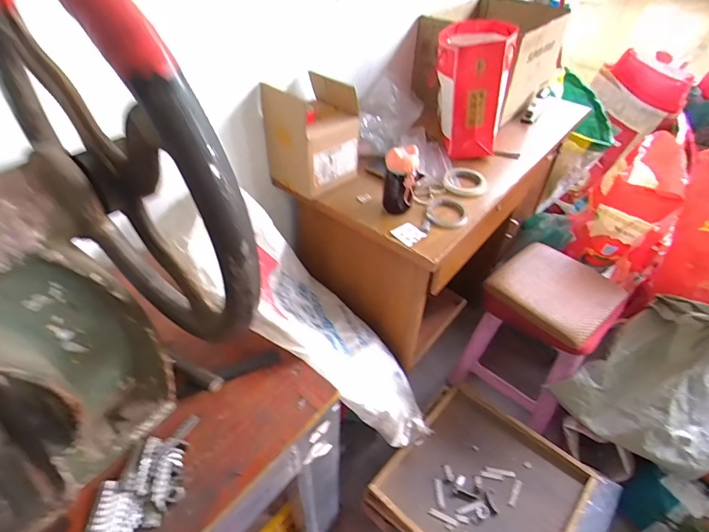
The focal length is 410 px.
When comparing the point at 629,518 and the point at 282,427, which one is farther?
the point at 629,518

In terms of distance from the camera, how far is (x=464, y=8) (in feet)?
4.513

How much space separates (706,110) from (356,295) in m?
2.294

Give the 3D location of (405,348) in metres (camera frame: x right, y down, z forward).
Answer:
(0.142, 0.230, 1.146)

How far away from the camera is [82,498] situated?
491 mm

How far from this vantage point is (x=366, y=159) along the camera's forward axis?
105.8cm

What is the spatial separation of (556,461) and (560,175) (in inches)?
40.03

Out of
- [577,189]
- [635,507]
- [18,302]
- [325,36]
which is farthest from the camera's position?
[577,189]

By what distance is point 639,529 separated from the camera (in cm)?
106.2

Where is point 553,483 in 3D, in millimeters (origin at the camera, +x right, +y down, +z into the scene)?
(495, 541, 1023)

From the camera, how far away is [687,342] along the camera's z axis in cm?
108.8

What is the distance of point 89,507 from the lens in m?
0.485

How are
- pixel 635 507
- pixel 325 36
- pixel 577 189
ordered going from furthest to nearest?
pixel 577 189 → pixel 635 507 → pixel 325 36

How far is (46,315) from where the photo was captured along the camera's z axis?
0.429m

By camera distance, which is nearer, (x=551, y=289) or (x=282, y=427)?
(x=282, y=427)

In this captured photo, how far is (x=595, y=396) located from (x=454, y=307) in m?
0.569

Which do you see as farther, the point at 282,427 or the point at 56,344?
the point at 282,427

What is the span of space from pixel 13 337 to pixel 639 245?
1.619 meters

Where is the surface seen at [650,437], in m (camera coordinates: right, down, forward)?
(0.734, 0.425, 1.017)

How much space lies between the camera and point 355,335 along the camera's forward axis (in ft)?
3.390

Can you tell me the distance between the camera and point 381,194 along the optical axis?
3.110 ft

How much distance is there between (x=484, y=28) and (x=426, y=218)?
53.8 cm

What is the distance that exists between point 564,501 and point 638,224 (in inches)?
32.50
